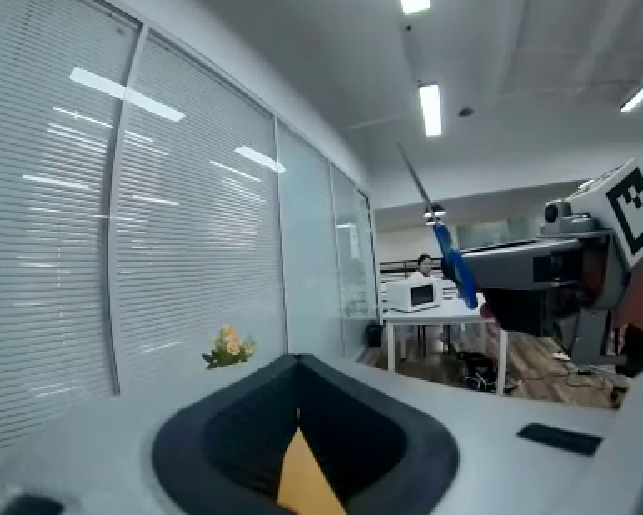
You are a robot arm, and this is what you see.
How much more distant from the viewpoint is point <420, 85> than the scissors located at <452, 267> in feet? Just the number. 6.1
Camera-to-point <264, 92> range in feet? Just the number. 5.1
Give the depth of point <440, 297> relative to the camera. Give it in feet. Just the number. 7.1
